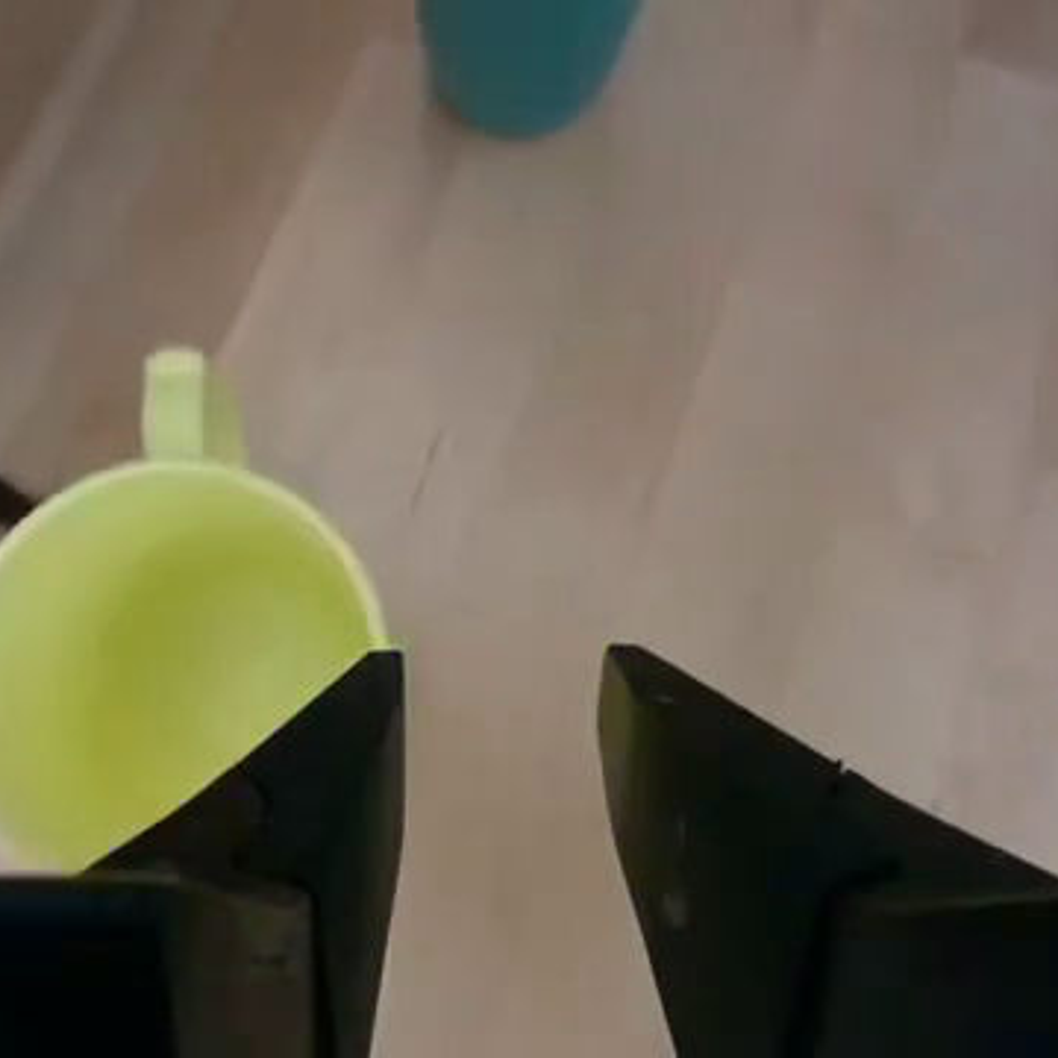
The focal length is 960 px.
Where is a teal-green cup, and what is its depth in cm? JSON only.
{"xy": [524, 54], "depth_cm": 26.5}
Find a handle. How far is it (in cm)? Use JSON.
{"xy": [192, 415], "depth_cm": 20.6}
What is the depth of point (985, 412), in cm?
27.8
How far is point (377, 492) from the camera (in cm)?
28.0
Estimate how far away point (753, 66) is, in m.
0.310
